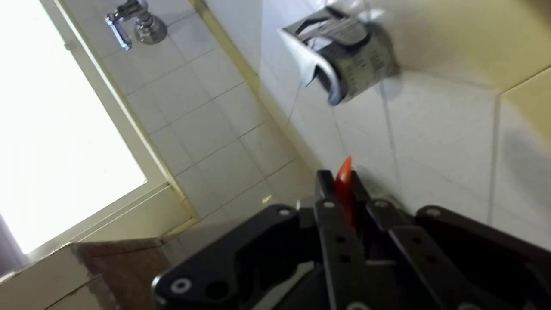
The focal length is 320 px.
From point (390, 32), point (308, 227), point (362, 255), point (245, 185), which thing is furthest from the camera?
point (245, 185)

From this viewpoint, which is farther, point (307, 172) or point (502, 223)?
point (307, 172)

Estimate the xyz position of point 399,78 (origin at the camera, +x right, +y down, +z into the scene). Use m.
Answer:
(0.101, -0.064, 0.262)

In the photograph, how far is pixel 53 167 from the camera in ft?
2.302

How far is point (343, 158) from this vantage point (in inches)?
18.39

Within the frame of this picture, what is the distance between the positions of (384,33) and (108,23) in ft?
2.350

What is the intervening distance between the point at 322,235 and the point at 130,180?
0.691m

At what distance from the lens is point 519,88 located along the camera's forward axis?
176mm

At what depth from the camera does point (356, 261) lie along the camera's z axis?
88mm

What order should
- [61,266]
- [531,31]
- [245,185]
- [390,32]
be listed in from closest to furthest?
[531,31] < [390,32] < [61,266] < [245,185]

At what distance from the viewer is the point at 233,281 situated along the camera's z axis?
0.088m

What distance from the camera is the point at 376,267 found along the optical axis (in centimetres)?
9.2

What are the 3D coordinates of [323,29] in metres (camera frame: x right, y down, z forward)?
(0.037, -0.104, 0.258)

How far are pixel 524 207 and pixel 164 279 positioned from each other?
9.92 inches

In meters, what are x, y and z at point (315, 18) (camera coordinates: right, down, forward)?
(0.033, -0.122, 0.279)

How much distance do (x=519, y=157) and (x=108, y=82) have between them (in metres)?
0.749

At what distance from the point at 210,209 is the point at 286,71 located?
0.331 metres

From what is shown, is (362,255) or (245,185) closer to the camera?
(362,255)

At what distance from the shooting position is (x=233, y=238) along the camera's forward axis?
0.104 meters

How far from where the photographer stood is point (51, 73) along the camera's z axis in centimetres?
75.6

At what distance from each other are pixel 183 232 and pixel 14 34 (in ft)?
2.153

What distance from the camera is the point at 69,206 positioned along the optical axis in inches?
26.92

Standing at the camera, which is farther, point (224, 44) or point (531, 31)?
point (224, 44)
